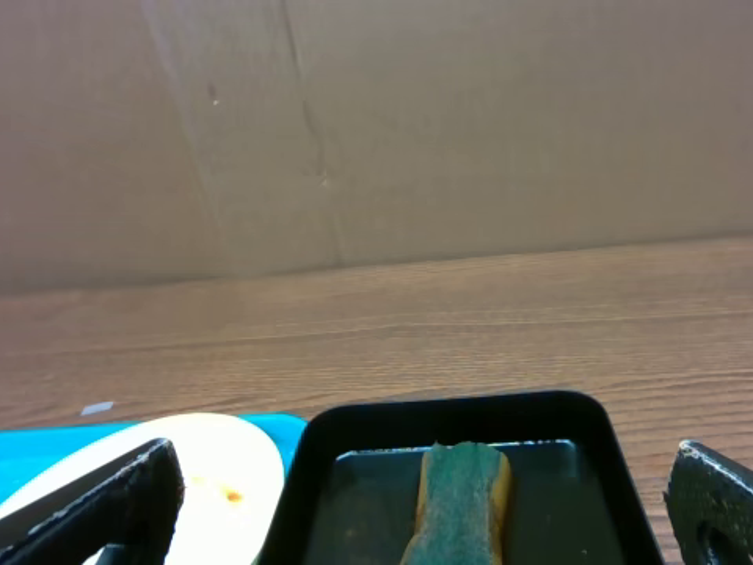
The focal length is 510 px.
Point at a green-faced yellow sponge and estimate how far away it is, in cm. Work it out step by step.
Position in the image: (463, 470)
Opposite edges: (417, 501), (506, 511)
Span in the image = sqrt((506 - 417)**2 + (511 - 501)**2) = 90 px
Real span ~ 4.9 cm
Depth = focal length * real span / span in the image = 510 * 4.9 / 90 = 27.8 cm
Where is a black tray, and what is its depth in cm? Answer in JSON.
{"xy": [349, 499], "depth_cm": 31.6}
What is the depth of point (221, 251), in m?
0.662
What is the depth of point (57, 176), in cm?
62.9
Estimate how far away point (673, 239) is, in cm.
61.1
